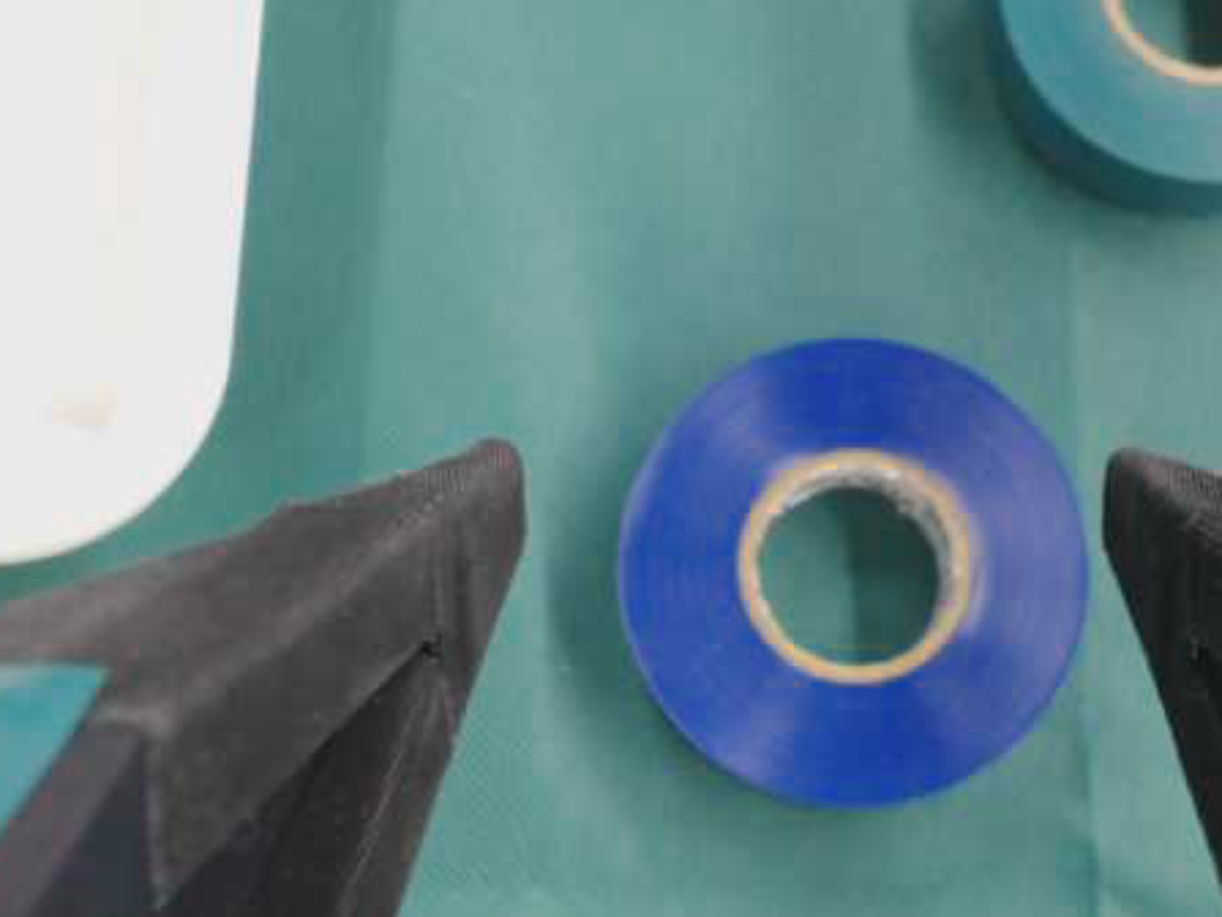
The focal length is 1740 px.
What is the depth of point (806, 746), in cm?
26.4
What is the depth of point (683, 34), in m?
0.310
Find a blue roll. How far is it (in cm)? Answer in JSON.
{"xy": [833, 413], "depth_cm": 27.5}
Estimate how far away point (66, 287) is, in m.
0.291
